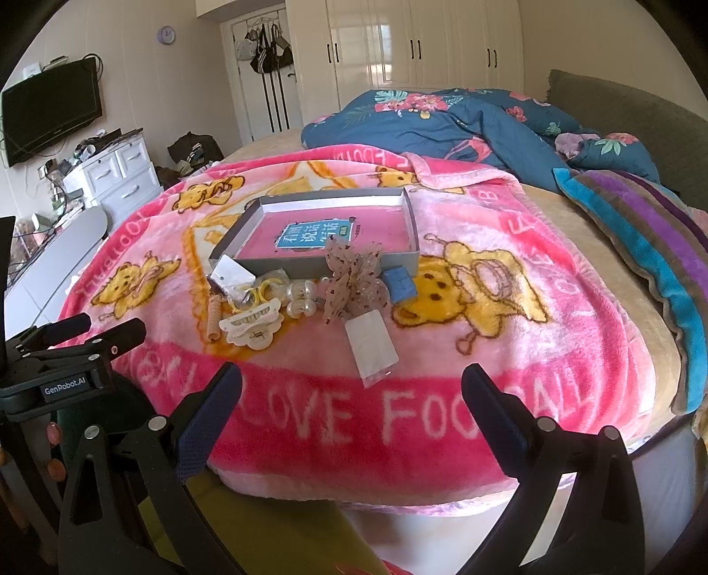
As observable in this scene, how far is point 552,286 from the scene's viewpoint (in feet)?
0.994

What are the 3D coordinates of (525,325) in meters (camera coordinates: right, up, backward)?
(0.194, -0.039, -0.259)

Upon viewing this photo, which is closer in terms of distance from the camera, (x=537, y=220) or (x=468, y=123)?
(x=537, y=220)

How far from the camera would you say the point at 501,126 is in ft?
1.804

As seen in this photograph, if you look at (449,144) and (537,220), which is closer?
(537,220)

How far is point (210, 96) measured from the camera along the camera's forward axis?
2.129 metres

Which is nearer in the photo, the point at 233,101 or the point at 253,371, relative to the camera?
the point at 253,371

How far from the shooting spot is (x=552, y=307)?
0.916 feet

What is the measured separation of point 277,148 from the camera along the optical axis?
112.8 centimetres

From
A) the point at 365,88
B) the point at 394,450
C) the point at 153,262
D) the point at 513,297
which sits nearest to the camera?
the point at 394,450

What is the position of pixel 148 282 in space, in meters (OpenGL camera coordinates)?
(-0.354, 0.015, -0.377)

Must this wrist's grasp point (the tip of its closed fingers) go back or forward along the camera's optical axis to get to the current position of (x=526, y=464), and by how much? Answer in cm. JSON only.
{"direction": "back", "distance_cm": 7.6}

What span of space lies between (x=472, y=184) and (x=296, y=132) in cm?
125.2

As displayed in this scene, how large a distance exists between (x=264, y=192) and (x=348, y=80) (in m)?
2.319

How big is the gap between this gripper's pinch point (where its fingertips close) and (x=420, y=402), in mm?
131

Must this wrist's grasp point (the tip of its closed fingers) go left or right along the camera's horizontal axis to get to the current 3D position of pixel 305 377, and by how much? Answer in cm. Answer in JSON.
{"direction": "left", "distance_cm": 4.6}

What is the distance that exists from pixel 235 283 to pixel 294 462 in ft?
0.773

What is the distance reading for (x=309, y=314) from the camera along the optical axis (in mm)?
300

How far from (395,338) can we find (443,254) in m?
0.170

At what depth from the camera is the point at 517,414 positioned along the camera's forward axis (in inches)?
2.72

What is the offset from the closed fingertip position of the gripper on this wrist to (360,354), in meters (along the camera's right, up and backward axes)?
(0.007, -0.026, -0.129)

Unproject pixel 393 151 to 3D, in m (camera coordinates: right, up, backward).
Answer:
(0.110, 0.367, -0.644)

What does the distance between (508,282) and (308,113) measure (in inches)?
109.48

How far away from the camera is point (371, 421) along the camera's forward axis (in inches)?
8.64

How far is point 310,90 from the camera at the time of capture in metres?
2.156

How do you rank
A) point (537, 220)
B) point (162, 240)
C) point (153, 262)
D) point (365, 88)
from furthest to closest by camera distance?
point (365, 88)
point (162, 240)
point (153, 262)
point (537, 220)

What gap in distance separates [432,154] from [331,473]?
748 millimetres
